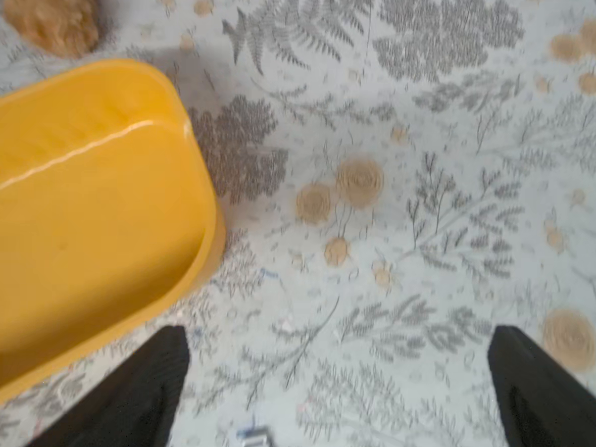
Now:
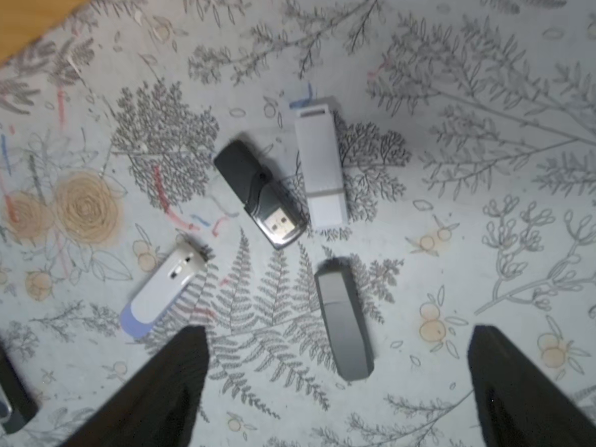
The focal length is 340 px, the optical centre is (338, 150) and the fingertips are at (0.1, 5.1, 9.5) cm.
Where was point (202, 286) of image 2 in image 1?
out of view
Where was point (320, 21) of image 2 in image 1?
[265, 364]
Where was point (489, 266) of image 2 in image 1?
out of view
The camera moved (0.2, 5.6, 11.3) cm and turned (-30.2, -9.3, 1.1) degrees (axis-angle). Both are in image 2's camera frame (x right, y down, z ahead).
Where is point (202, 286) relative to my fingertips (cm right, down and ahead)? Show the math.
Same point in image 1: out of view, so can't triangulate
Depth ≈ 18.4 cm
Right of the camera ≈ -7.3 cm
Down from the camera ≈ 6.9 cm
Offset = (right, down, depth) - fingertips = (-7.3, 6.9, 18.4) - (0.1, 5.1, 9.5) = (-7.4, 1.8, 8.9) cm
Is that point where the fingertips would close? no
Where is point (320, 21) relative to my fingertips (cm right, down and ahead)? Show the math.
Same point in image 1: (265, 364)
Lens distortion: small, but non-square pixels can throw off triangulation
Depth ≈ 15.8 cm
Right of the camera ≈ -0.8 cm
Down from the camera ≈ -5.6 cm
Offset = (right, down, depth) - fingertips = (-0.8, -5.6, 15.8) - (0.1, 5.1, 9.5) = (-0.9, -10.7, 6.3) cm
Is that point where the fingertips would close? no
